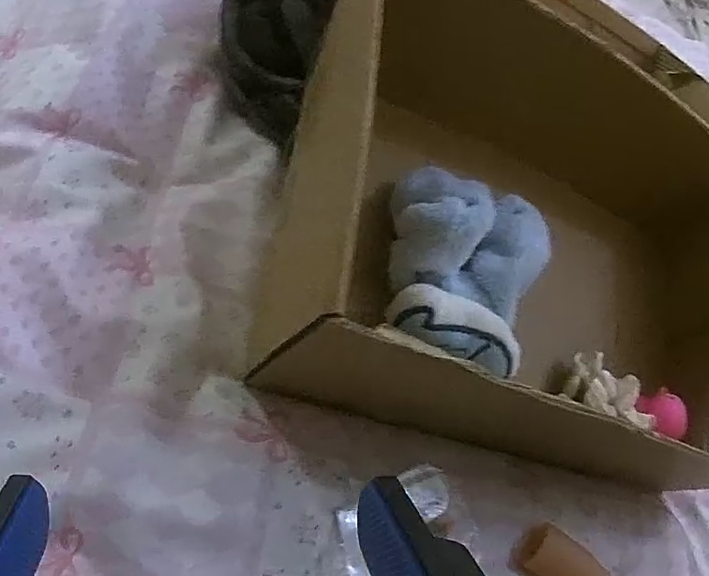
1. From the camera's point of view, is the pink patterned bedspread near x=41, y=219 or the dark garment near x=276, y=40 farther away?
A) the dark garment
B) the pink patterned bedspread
A) the dark garment
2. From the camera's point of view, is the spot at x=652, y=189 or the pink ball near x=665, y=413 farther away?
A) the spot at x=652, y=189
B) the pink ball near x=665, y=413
A) the spot at x=652, y=189
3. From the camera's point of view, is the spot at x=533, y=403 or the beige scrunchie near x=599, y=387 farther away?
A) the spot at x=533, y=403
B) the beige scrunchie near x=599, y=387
B) the beige scrunchie near x=599, y=387
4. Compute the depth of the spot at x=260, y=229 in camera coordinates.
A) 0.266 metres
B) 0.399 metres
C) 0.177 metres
A) 0.266 metres
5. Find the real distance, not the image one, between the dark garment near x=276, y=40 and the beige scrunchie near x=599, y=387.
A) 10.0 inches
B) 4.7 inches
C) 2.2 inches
A) 10.0 inches
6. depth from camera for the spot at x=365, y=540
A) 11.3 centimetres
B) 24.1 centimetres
A) 11.3 centimetres
